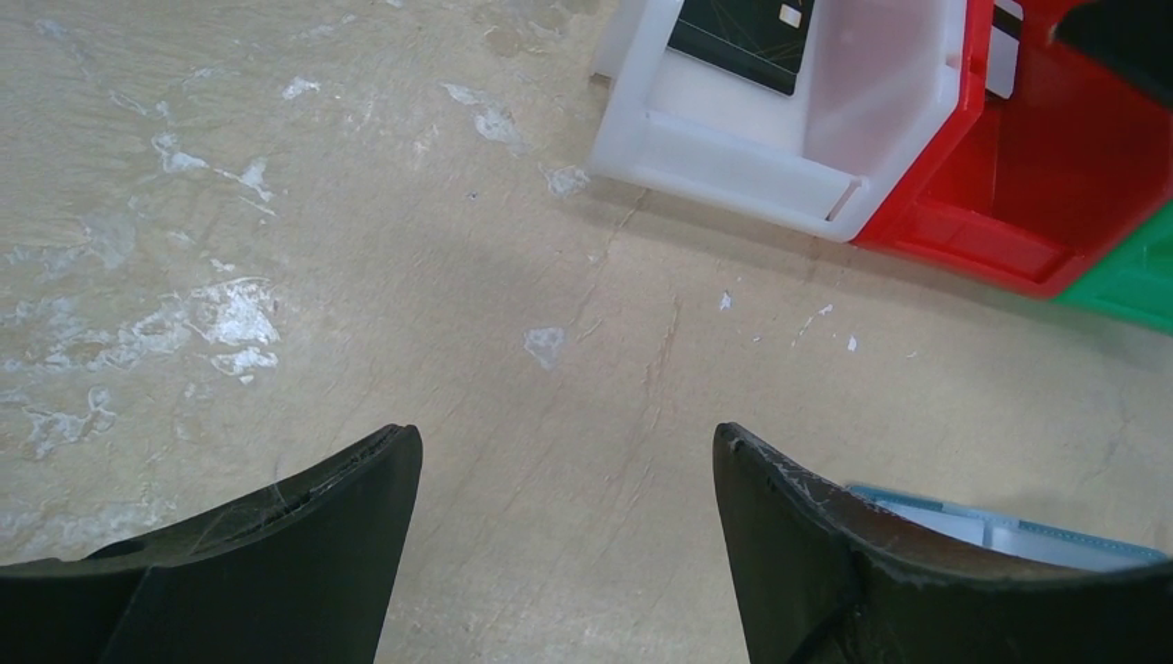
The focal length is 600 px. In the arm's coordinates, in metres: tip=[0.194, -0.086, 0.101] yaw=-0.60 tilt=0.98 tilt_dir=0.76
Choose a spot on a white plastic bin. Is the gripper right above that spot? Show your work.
White plastic bin: pixel (796, 159)
Where the gripper would land: (505, 426)
Error right in the picture ≈ 0.101 m
Error up in the picture ≈ 0.103 m
Picture right, in the arm's axes = (cos(yaw), sin(yaw)) = (cos(-0.60), sin(-0.60)) = (0.825, -0.565)
Picture up, in the arm's axes = (-sin(yaw), cos(yaw)) = (0.565, 0.825)
Move = error right × picture right + error up × picture up = 0.101 × (0.825, -0.565) + 0.103 × (0.565, 0.825) = (0.142, 0.028) m
Goal = tip + move = (0.194, -0.086) + (0.142, 0.028) = (0.336, -0.058) m
Distance to move = √(0.142² + 0.028²) = 0.145 m
Lined up (within 0.02 m)? 0.145 ≥ 0.02, so no
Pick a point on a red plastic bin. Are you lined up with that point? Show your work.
Red plastic bin: pixel (1040, 176)
Where the gripper would land: (505, 426)
Error right in the picture ≈ 0.254 m
Error up in the picture ≈ 0.121 m
Picture right, in the arm's axes = (cos(yaw), sin(yaw)) = (cos(-0.60), sin(-0.60)) = (0.825, -0.565)
Picture up, in the arm's axes = (-sin(yaw), cos(yaw)) = (0.565, 0.825)
Move = error right × picture right + error up × picture up = 0.254 × (0.825, -0.565) + 0.121 × (0.565, 0.825) = (0.278, -0.044) m
Goal = tip + move = (0.194, -0.086) + (0.278, -0.044) = (0.472, -0.130) m
Distance to move = √(0.278² + (-0.044)²) = 0.281 m
Lined up (within 0.02 m)? 0.281 ≥ 0.02, so no
